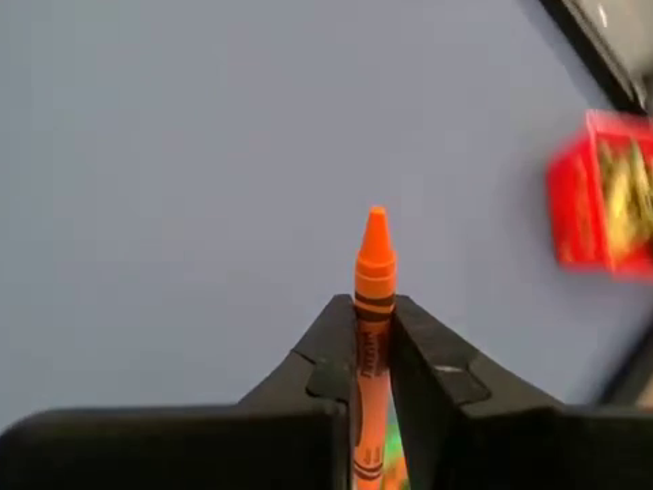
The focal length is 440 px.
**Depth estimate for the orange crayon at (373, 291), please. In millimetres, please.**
92 millimetres

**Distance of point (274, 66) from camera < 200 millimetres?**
nope

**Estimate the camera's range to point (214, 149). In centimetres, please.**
28.2 centimetres

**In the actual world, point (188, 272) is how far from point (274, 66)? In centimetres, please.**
15.3 centimetres

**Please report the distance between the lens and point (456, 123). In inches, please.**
13.4 inches

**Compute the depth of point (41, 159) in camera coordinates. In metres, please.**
0.252 metres

